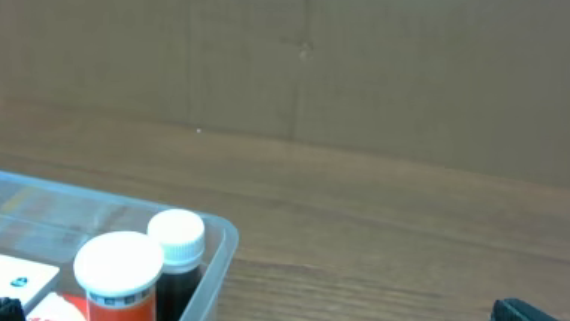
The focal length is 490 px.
the point at (x=485, y=58) distance to camera = 0.559 m
distance from the point at (x=287, y=170) to the point at (x=497, y=58) = 0.267 m
closer to camera (the point at (x=45, y=206) vs the point at (x=497, y=58)) = the point at (x=45, y=206)
distance camera to the point at (x=233, y=24) = 0.598 m
the point at (x=287, y=170) depth (from camera) = 0.571 m
true distance the point at (x=233, y=24) to the point at (x=45, y=206) = 0.361 m
3D distance between the point at (x=396, y=270) and the point at (x=385, y=315) = 0.058 m
